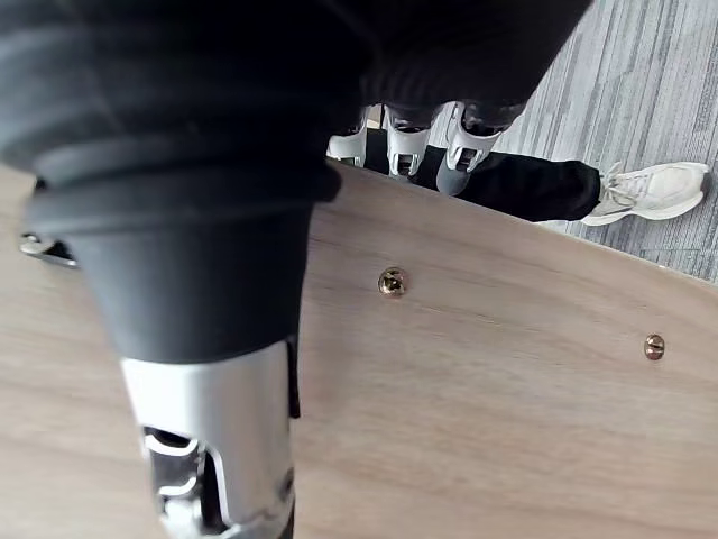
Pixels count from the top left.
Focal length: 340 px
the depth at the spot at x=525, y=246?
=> 140mm
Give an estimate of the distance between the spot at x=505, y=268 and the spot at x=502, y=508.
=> 96mm
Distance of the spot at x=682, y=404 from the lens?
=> 151mm
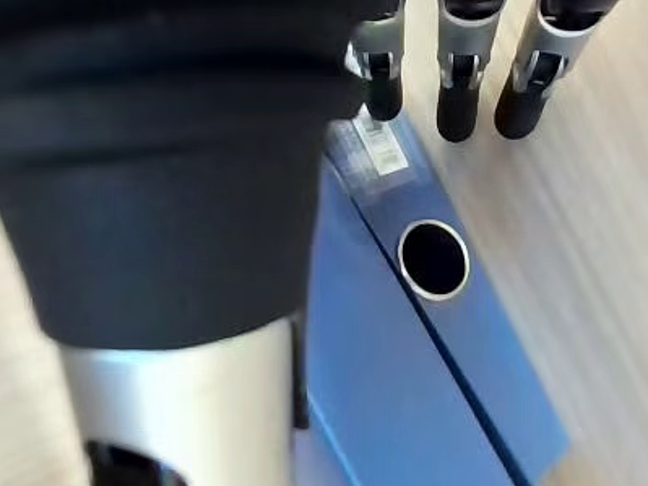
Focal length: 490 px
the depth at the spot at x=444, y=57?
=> 138mm
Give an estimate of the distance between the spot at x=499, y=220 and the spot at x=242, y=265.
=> 134mm
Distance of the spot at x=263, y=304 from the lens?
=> 66mm
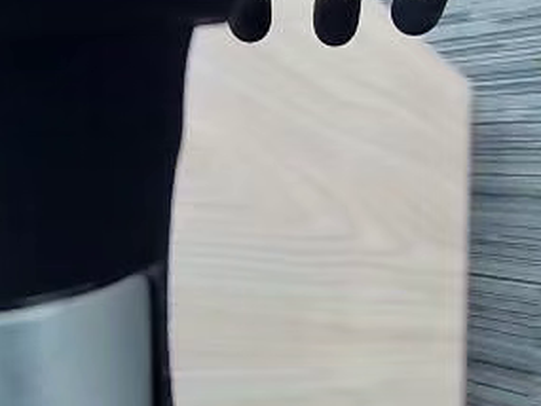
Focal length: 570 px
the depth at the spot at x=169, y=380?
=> 76mm
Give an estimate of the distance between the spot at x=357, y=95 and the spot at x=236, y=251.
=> 189mm
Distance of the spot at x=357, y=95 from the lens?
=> 490mm
